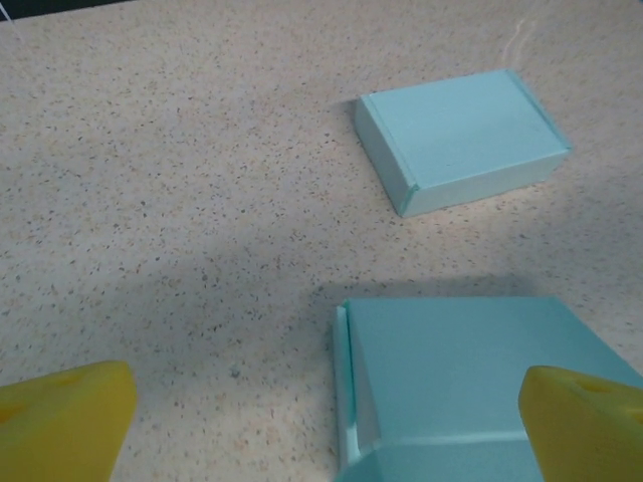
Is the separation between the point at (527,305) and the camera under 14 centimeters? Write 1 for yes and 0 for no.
0

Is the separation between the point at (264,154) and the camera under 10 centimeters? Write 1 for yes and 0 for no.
0

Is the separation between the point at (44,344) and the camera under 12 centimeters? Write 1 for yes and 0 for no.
0

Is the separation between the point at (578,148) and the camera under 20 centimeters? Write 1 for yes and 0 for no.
0

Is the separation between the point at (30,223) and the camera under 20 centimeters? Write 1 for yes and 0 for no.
0

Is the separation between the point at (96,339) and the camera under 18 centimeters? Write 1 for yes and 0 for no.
0

